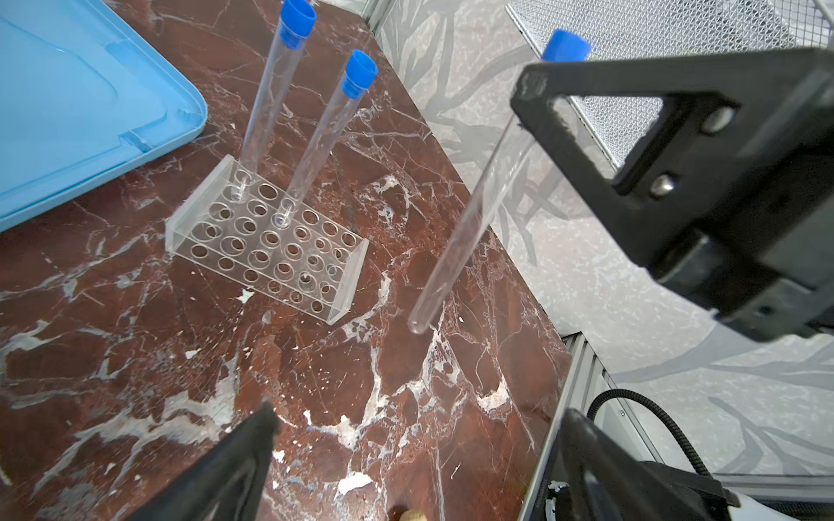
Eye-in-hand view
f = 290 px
If the blue-capped test tube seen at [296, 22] is dragged toward the blue cap seen at [566, 47], which side of the blue-capped test tube leads, left or right?
=> right
If the gripper pushed the blue-capped test tube sideways away from itself, which way would the blue-capped test tube slide, left or right, from the camera's view?
=> left
